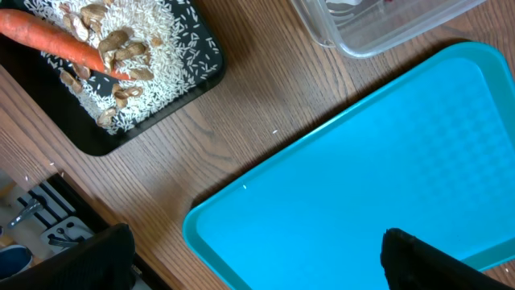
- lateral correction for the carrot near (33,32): Left
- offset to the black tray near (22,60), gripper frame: Left 0.249 meters, up 0.033 meters, forward 0.213 meters
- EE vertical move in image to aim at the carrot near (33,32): Up
